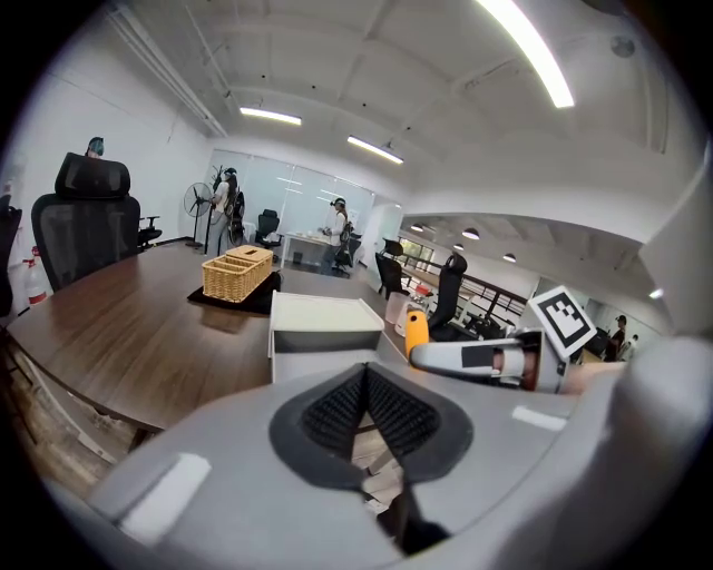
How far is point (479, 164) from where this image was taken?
2315mm

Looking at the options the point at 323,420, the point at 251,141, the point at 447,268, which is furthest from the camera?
the point at 251,141

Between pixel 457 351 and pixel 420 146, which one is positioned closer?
pixel 457 351

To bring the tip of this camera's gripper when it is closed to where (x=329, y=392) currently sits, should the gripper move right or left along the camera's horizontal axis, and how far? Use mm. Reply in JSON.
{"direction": "left", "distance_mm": 22}

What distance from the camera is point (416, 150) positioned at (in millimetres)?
3270

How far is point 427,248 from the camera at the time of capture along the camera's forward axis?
4.708m

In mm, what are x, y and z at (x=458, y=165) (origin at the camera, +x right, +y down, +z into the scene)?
(2059, -2461, 2802)

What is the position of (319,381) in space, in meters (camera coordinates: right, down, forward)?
(-0.021, 0.051, 0.078)

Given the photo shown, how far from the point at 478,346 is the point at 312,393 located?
14.0 cm

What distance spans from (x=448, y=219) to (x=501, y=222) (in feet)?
4.574

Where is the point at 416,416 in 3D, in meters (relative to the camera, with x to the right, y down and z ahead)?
(0.025, 0.060, 0.061)

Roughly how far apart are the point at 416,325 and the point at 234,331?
358 millimetres

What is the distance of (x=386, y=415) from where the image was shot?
0.080 m

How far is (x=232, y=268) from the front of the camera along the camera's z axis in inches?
16.66

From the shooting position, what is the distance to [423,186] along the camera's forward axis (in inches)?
153.38

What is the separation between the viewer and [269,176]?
3.164 metres

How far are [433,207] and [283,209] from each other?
137.70 inches

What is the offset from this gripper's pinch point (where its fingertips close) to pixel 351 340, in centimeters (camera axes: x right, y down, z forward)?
(-2.7, 7.1, 23.8)

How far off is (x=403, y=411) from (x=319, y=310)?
0.323m

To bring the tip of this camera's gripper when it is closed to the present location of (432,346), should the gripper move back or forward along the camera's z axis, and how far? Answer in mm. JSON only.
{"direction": "forward", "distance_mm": 40}

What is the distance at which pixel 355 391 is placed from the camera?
9.1 centimetres

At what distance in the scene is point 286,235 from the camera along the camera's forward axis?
3.221m

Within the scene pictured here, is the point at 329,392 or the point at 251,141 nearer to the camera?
the point at 329,392

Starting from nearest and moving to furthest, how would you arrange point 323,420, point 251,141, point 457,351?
point 323,420
point 457,351
point 251,141

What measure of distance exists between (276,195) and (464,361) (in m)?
4.318

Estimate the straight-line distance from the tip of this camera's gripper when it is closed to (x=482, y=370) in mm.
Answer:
98
